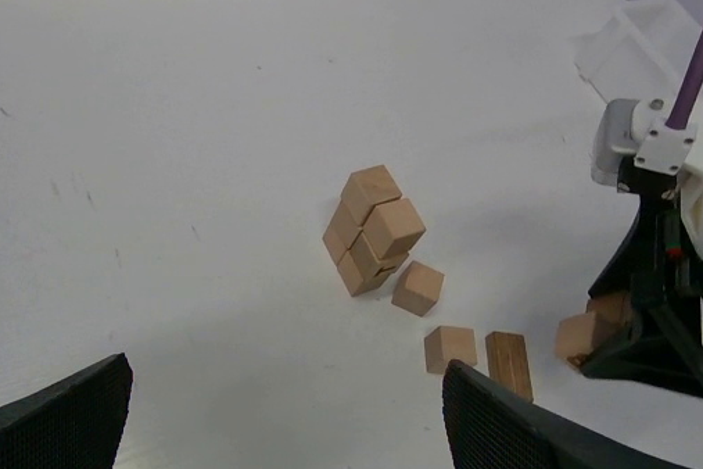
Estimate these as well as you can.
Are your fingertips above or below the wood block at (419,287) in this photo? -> Below.
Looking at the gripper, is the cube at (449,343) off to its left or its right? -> Right.
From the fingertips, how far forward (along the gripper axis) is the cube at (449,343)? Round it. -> 0.17 m.
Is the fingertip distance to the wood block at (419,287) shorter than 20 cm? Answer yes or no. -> No.
